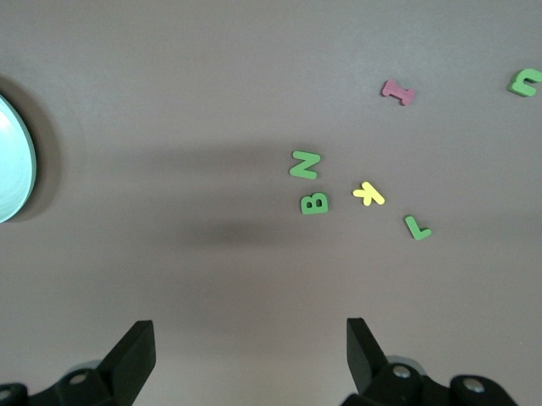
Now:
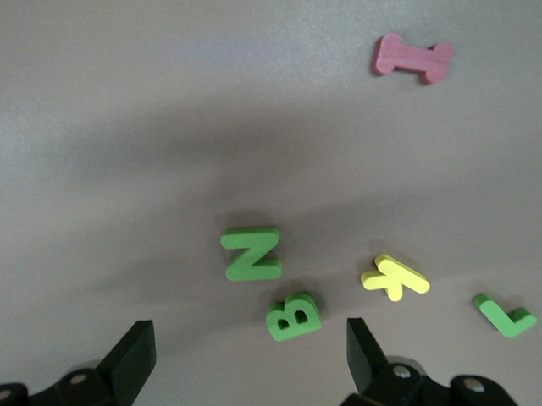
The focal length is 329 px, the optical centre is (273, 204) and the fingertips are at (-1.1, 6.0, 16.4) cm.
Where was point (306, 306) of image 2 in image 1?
[323, 197]
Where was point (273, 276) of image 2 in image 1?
[311, 177]
